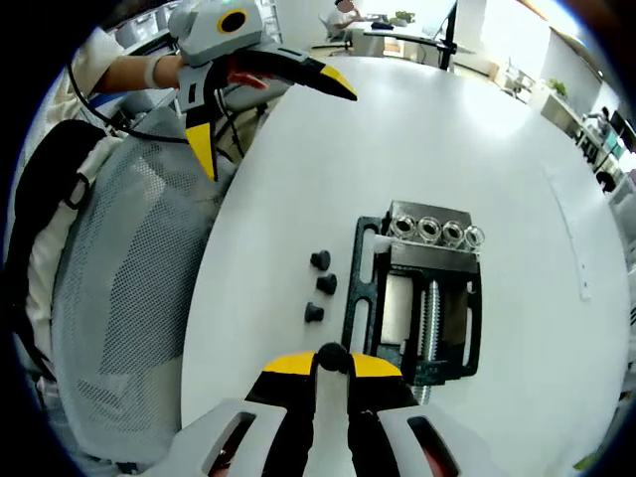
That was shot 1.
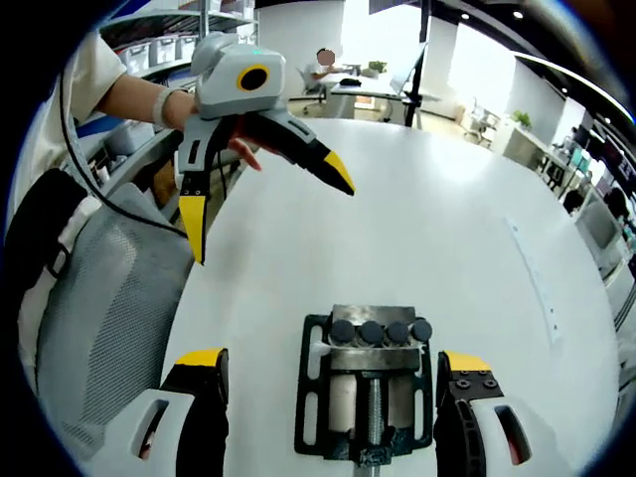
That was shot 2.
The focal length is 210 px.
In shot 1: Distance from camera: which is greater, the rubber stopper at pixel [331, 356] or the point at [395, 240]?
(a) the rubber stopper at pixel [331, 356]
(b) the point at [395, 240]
(b) the point at [395, 240]
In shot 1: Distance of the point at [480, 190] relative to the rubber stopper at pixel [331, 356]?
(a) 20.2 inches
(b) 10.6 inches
(b) 10.6 inches
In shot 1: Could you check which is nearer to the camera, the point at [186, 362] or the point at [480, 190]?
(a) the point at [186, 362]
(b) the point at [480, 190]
(a) the point at [186, 362]
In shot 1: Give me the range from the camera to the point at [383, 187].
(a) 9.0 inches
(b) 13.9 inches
(a) 9.0 inches
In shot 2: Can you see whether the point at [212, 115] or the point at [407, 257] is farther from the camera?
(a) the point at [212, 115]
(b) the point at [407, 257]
(b) the point at [407, 257]
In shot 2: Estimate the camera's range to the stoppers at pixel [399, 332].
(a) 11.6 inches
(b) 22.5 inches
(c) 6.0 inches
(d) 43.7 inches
(c) 6.0 inches
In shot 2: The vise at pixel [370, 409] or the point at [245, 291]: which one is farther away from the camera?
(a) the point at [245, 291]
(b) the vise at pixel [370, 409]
(a) the point at [245, 291]
